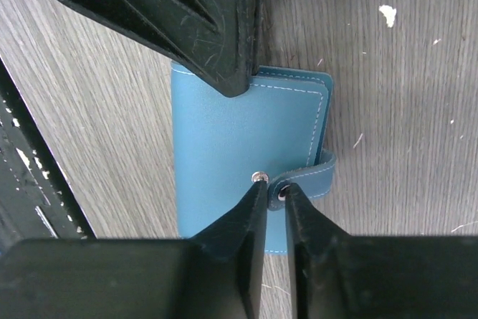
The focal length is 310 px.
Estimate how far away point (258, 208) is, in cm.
10.6
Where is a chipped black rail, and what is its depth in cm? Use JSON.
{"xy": [30, 208], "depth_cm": 19.6}
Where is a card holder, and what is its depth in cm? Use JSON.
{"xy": [251, 132], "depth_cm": 14.6}
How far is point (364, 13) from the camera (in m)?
0.14
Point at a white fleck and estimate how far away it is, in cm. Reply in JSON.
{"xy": [388, 11], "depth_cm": 14.1}
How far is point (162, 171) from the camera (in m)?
0.18
